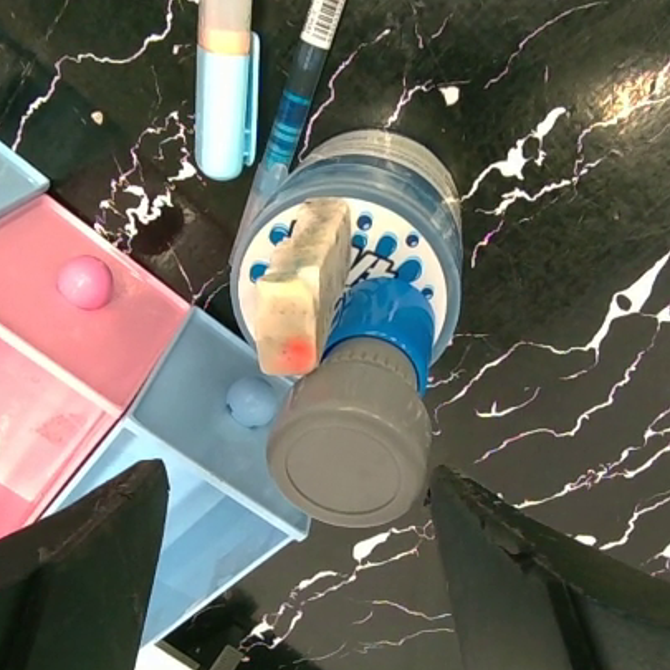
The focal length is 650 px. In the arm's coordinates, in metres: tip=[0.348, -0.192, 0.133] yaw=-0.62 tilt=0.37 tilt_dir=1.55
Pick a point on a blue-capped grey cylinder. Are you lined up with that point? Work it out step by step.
Blue-capped grey cylinder: pixel (349, 445)
Spot straight below the gripper: (300, 476)
Offset right in the picture ≈ 0.013 m
Offset up in the picture ≈ 0.020 m
Picture right, in the arm's axes = (cos(yaw), sin(yaw)) = (cos(-0.62), sin(-0.62)) = (0.814, -0.581)
Picture up, in the arm's axes = (-sin(yaw), cos(yaw)) = (0.581, 0.814)
Move = offset right × picture right + offset up × picture up = 0.013 × (0.814, -0.581) + 0.020 × (0.581, 0.814) = (0.022, 0.009) m
New position = tip + move = (0.348, -0.192) + (0.022, 0.009) = (0.370, -0.183) m
Distance to move = √(0.022² + 0.009²) = 0.024 m
Lined up (within 0.02 m)? 0.024 ≥ 0.02, so no
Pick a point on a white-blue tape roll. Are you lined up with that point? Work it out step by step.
White-blue tape roll: pixel (397, 205)
Spot straight below the gripper: (300, 476)
Offset right in the picture ≈ 0.013 m
Offset up in the picture ≈ 0.050 m
Picture right, in the arm's axes = (cos(yaw), sin(yaw)) = (cos(-0.62), sin(-0.62)) = (0.814, -0.581)
Picture up, in the arm's axes = (-sin(yaw), cos(yaw)) = (0.581, 0.814)
Move = offset right × picture right + offset up × picture up = 0.013 × (0.814, -0.581) + 0.050 × (0.581, 0.814) = (0.040, 0.033) m
New position = tip + move = (0.348, -0.192) + (0.040, 0.033) = (0.388, -0.159) m
Distance to move = √(0.040² + 0.033²) = 0.052 m
Lined up (within 0.02 m)? 0.052 ≥ 0.02, so no
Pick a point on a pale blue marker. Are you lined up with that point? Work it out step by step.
Pale blue marker: pixel (224, 81)
Spot straight below the gripper: (300, 476)
Offset right in the picture ≈ -0.048 m
Offset up in the picture ≈ 0.072 m
Picture right, in the arm's axes = (cos(yaw), sin(yaw)) = (cos(-0.62), sin(-0.62)) = (0.814, -0.581)
Picture up, in the arm's axes = (-sin(yaw), cos(yaw)) = (0.581, 0.814)
Move = offset right × picture right + offset up × picture up = -0.048 × (0.814, -0.581) + 0.072 × (0.581, 0.814) = (0.003, 0.086) m
New position = tip + move = (0.348, -0.192) + (0.003, 0.086) = (0.351, -0.106) m
Distance to move = √(0.003² + 0.086²) = 0.086 m
Lined up (within 0.02 m)? 0.086 ≥ 0.02, so no
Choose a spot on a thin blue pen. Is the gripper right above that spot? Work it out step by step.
Thin blue pen: pixel (303, 73)
Spot straight below the gripper: (300, 476)
Offset right in the picture ≈ -0.025 m
Offset up in the picture ≈ 0.073 m
Picture right, in the arm's axes = (cos(yaw), sin(yaw)) = (cos(-0.62), sin(-0.62)) = (0.814, -0.581)
Picture up, in the arm's axes = (-sin(yaw), cos(yaw)) = (0.581, 0.814)
Move = offset right × picture right + offset up × picture up = -0.025 × (0.814, -0.581) + 0.073 × (0.581, 0.814) = (0.022, 0.074) m
New position = tip + move = (0.348, -0.192) + (0.022, 0.074) = (0.370, -0.118) m
Distance to move = √(0.022² + 0.074²) = 0.077 m
Lined up (within 0.02 m)? 0.077 ≥ 0.02, so no
